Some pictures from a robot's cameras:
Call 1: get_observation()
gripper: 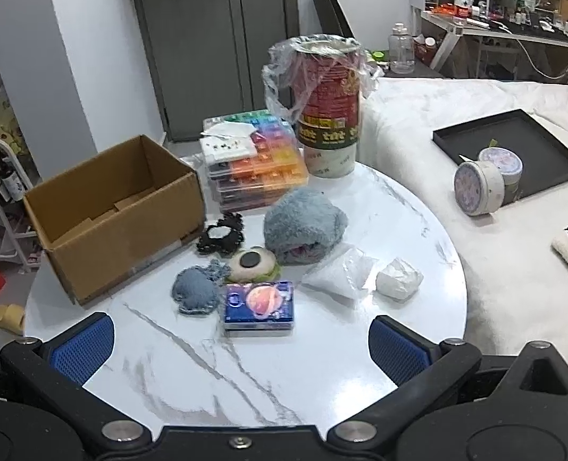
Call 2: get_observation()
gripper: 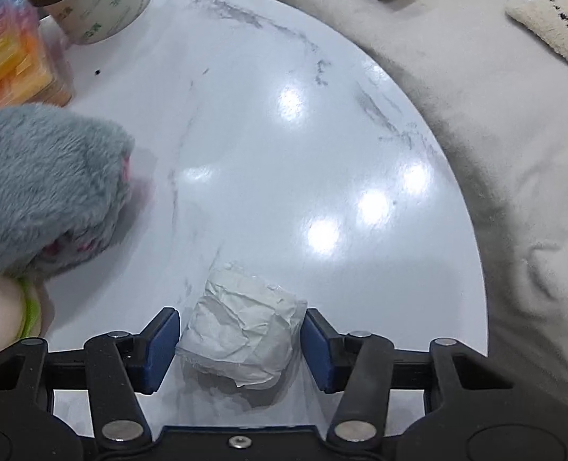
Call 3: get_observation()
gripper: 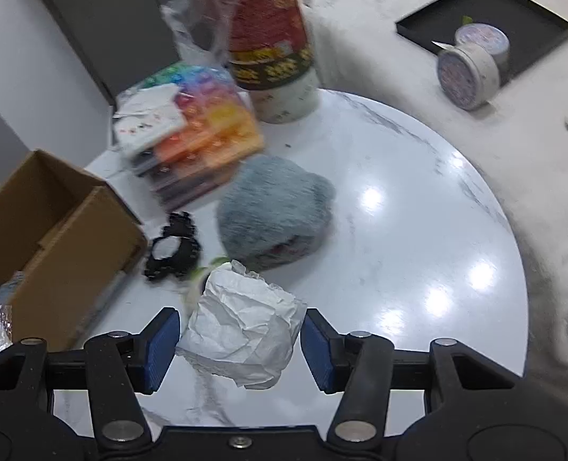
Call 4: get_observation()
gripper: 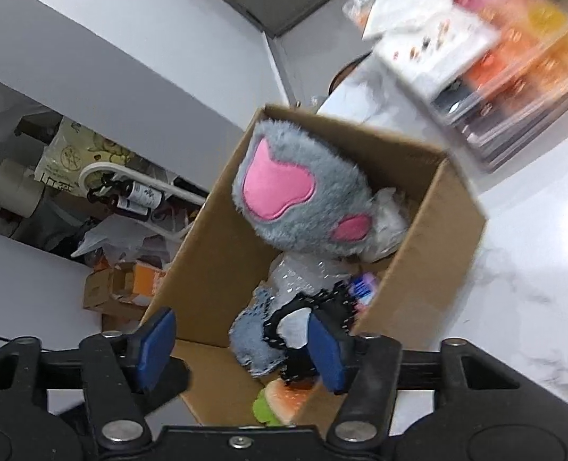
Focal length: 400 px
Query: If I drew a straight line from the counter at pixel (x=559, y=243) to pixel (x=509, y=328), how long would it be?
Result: roughly 0.064 metres
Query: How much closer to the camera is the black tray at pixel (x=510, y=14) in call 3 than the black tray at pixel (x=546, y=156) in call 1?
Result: 0.181 metres
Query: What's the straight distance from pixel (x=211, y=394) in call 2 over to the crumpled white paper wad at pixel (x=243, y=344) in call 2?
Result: roughly 0.057 metres
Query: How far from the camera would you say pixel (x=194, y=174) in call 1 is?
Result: roughly 0.466 metres
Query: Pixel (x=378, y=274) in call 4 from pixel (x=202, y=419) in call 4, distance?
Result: roughly 0.150 metres
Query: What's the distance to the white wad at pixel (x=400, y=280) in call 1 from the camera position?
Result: roughly 0.417 metres
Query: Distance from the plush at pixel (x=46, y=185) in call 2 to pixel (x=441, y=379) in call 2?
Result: roughly 0.161 metres
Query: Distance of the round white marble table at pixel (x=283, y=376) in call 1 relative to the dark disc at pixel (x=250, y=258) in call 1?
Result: roughly 0.140 metres
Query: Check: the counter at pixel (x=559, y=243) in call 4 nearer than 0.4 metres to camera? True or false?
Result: true
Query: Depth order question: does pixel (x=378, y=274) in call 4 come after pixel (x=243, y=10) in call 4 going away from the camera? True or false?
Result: false
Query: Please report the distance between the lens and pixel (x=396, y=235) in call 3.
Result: roughly 0.333 metres
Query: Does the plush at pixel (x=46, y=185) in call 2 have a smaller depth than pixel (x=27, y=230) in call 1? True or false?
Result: true
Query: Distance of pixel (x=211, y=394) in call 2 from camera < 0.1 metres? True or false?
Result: false
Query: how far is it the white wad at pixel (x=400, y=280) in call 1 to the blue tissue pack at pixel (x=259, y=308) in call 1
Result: roughly 0.153 metres
